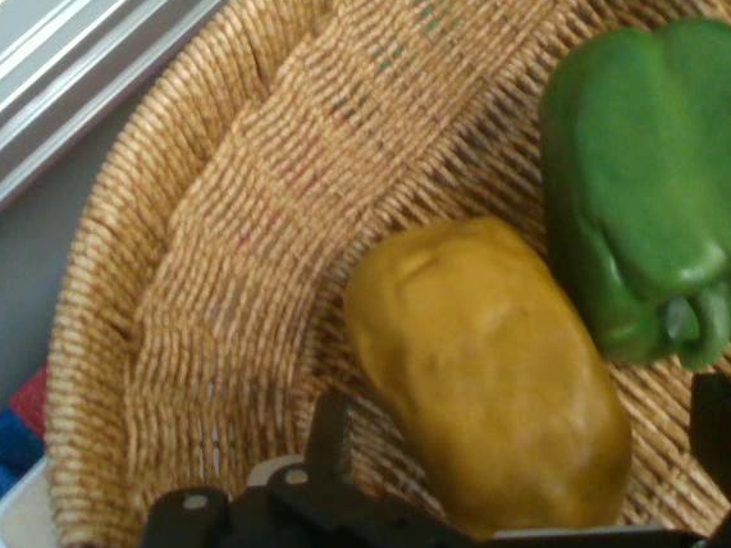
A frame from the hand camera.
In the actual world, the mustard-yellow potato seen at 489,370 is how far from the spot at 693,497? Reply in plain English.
The estimated distance from the spot at 693,497 to the mustard-yellow potato seen at 489,370 is 8.4 cm.
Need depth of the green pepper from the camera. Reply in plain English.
Measured from the camera, the green pepper is 18.4 cm away.
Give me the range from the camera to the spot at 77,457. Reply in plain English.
The camera's distance to the spot at 77,457 comes out to 16.3 cm.
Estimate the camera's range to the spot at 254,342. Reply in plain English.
The distance from the camera to the spot at 254,342 is 22.5 cm.
